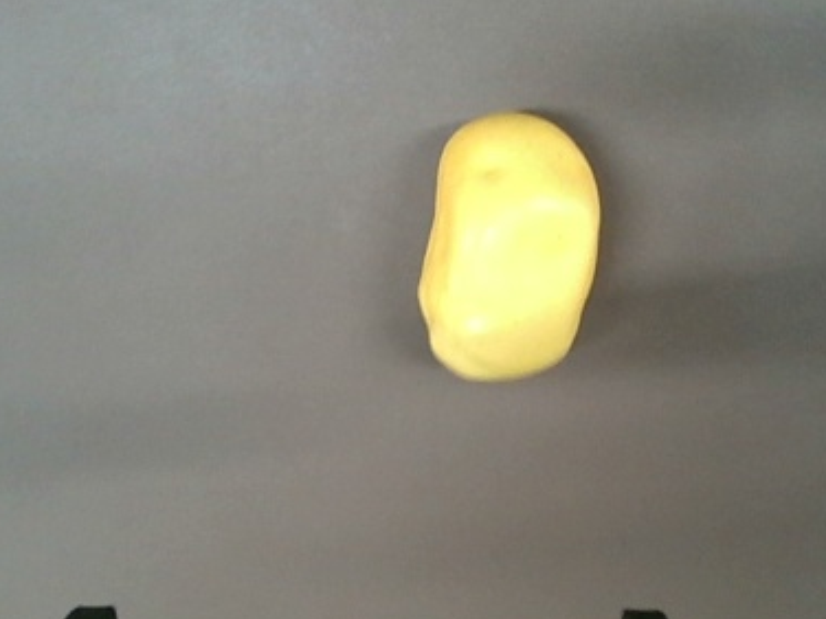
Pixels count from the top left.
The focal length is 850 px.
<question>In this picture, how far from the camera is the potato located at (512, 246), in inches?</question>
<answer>10.4 inches</answer>
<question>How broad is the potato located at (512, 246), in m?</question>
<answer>0.054 metres</answer>
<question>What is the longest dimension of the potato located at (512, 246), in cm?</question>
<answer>8.8 centimetres</answer>
